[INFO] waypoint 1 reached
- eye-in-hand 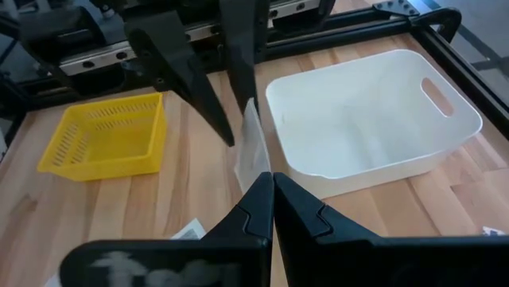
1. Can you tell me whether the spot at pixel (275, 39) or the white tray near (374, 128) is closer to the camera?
the white tray near (374, 128)
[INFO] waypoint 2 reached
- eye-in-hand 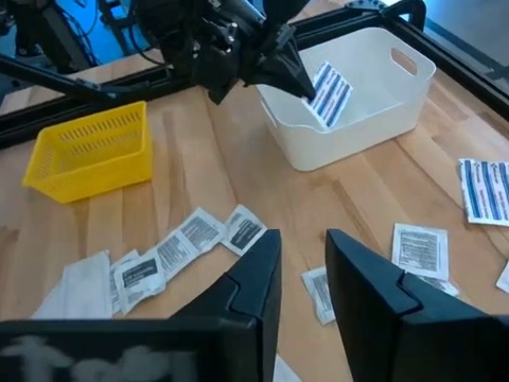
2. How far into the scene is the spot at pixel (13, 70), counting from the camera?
51.2cm
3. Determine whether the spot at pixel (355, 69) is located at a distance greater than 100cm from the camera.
no
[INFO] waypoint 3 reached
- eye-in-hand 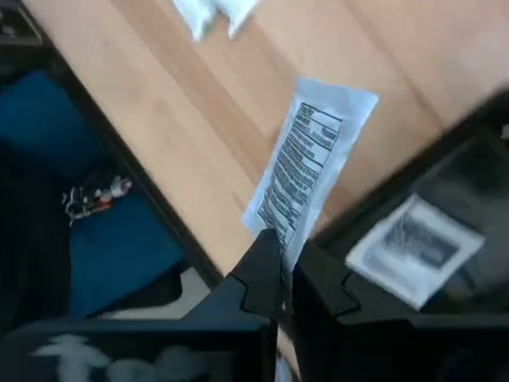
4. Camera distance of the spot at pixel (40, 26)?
28.2cm
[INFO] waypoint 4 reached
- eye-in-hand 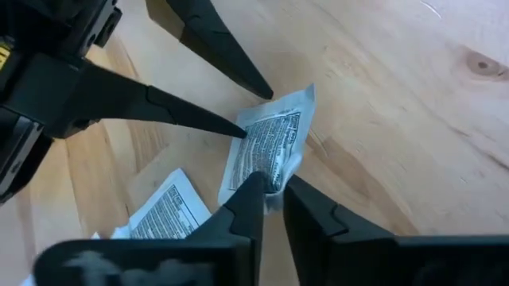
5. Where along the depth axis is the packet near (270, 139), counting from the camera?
11.7cm
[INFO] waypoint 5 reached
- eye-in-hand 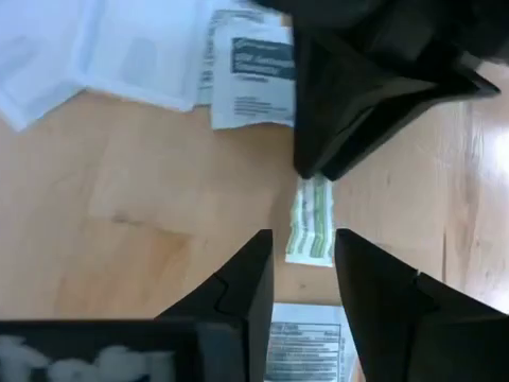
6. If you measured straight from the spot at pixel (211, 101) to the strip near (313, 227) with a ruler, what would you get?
7.6cm
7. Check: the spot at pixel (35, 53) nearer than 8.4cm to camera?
no
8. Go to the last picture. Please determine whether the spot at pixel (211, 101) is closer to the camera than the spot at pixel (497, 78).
yes
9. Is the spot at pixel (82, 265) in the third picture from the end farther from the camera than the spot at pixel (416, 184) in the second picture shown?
yes
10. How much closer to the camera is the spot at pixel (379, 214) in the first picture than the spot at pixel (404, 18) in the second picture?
30.2cm
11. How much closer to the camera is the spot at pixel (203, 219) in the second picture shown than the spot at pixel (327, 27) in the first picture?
7.8cm
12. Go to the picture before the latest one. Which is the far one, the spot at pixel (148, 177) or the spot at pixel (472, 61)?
the spot at pixel (148, 177)
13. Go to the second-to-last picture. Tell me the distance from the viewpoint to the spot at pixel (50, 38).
8.8cm
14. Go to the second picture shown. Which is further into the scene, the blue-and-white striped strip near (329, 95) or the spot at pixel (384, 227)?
the blue-and-white striped strip near (329, 95)
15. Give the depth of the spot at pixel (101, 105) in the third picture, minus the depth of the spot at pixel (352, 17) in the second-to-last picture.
14.1cm
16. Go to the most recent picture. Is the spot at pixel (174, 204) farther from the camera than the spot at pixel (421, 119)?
no
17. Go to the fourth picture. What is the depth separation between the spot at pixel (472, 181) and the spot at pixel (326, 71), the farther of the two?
4.0cm
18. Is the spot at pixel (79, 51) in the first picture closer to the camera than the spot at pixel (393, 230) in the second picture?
yes
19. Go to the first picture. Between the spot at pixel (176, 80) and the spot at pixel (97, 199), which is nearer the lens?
the spot at pixel (176, 80)
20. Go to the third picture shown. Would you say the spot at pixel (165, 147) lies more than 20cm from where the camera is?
yes
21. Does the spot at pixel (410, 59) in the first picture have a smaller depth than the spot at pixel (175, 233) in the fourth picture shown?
no
